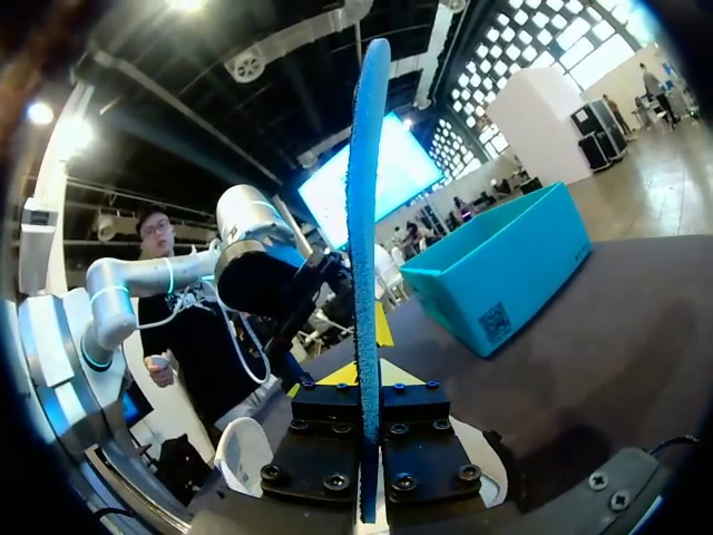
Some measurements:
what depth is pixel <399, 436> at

2.4 in.

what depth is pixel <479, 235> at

25.1 in.

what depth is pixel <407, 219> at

228.4 in.

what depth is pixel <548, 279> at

11.2 in.

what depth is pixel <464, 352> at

13.3 in.

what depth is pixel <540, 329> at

10.0 in.

